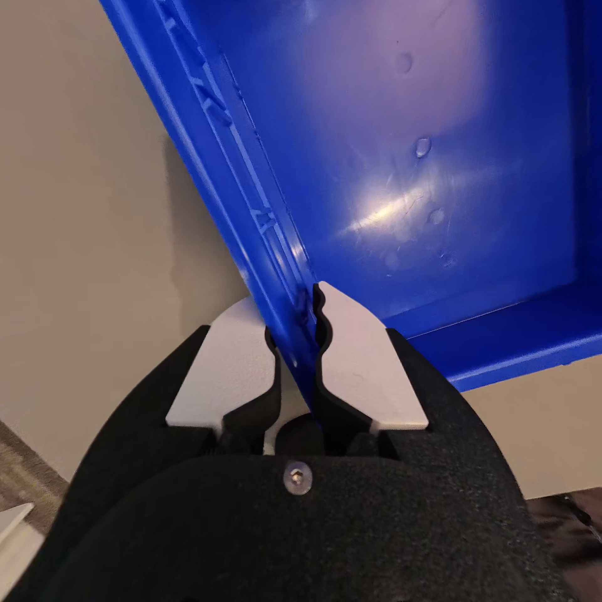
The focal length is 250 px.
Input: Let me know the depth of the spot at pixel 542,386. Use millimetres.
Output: 222 mm
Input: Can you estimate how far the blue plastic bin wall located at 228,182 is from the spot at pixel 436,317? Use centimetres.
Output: 17.9 cm
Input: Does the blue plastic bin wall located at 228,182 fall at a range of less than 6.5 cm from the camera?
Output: no
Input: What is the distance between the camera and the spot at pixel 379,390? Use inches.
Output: 2.8 in
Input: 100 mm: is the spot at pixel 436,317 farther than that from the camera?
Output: yes
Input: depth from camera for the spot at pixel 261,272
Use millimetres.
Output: 94 mm
